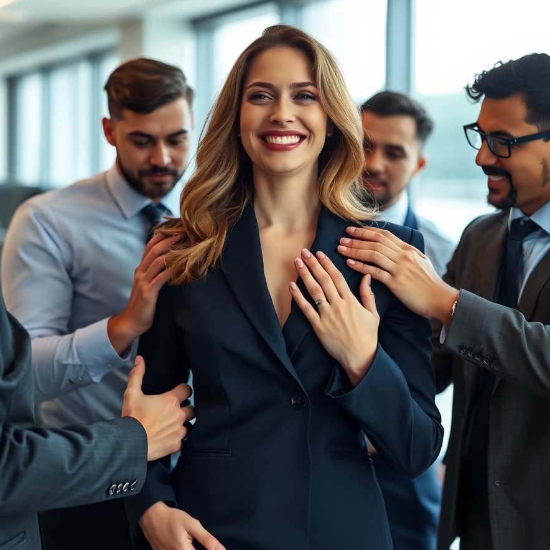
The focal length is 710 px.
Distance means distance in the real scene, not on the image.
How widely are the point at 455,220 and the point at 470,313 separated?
354cm

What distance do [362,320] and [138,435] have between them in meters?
0.53

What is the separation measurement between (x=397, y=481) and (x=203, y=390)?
116 centimetres

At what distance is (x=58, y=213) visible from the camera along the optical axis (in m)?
2.36

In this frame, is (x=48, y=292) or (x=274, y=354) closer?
(x=274, y=354)

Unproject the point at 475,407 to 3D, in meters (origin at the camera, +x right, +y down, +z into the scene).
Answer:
(0.57, 0.37, 2.03)

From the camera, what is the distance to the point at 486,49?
183 inches

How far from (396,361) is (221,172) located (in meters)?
0.66

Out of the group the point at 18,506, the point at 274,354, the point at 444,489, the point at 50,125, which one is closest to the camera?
the point at 18,506

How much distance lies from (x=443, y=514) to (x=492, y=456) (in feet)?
1.07

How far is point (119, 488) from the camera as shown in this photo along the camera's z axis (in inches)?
54.6

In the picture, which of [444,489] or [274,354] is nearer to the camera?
[274,354]

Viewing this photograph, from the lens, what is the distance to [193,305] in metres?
1.64

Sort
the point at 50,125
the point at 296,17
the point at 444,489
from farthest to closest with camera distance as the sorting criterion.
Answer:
the point at 50,125 → the point at 296,17 → the point at 444,489

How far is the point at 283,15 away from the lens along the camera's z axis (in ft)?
21.8

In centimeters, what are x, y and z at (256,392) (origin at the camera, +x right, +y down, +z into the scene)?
(-4, 26, 157)

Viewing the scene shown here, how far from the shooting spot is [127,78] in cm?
243

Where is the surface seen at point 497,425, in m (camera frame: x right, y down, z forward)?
(0.58, 0.39, 1.88)

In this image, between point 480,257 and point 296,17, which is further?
point 296,17

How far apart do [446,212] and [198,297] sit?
385 centimetres

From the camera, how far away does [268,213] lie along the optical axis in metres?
1.81

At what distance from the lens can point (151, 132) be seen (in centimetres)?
241

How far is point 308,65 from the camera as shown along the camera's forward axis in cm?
173
